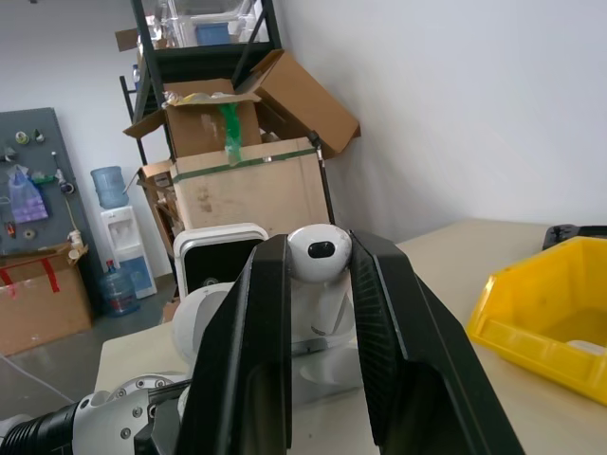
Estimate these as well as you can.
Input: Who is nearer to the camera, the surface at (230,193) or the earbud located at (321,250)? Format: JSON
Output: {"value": "earbud located at (321,250)"}
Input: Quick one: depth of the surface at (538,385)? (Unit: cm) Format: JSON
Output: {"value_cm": 30.6}
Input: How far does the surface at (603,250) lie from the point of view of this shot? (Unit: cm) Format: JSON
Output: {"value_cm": 41.5}
